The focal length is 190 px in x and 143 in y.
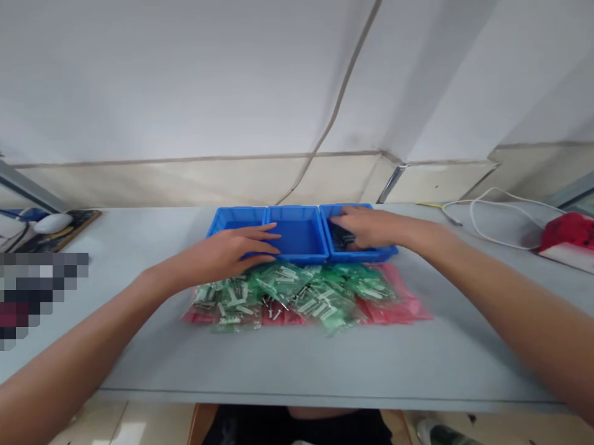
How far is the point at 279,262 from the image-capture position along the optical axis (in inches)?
11.63

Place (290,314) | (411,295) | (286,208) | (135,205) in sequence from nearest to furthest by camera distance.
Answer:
(290,314) → (411,295) → (286,208) → (135,205)

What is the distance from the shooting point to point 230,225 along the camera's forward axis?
41.0cm

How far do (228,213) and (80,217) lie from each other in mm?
351

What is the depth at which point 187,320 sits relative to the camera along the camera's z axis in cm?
24.6

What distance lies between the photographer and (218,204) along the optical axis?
533 mm

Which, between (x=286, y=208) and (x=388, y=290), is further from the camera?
(x=286, y=208)

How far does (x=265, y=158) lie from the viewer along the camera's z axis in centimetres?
43.0

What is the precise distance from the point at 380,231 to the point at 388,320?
5.66 inches

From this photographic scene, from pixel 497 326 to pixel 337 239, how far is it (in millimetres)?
219

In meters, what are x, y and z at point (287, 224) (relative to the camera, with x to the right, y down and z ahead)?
(-0.021, 0.004, 0.404)

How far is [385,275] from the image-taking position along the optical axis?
314mm

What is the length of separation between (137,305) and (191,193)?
406 mm

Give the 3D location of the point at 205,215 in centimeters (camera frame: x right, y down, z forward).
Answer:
(-22.2, -2.1, 44.7)

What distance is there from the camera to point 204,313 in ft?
0.82

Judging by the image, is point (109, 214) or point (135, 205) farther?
point (135, 205)

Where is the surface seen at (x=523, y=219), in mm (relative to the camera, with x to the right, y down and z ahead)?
(446, -9, 446)

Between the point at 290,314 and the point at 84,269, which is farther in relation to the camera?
the point at 84,269

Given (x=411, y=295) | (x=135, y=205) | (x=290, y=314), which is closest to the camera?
(x=290, y=314)

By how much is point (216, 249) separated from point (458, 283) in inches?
10.45

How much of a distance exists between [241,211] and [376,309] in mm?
297

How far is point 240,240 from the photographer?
222mm

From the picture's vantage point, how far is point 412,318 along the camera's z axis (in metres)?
0.27
